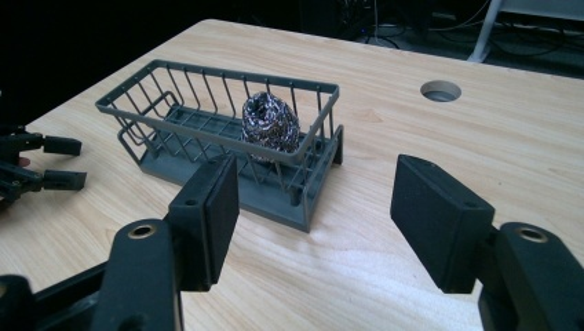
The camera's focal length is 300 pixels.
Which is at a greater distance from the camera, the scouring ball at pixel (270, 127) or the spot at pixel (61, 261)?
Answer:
spot at pixel (61, 261)
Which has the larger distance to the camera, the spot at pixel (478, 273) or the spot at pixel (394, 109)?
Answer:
spot at pixel (394, 109)
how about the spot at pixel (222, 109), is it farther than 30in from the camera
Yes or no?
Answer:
no
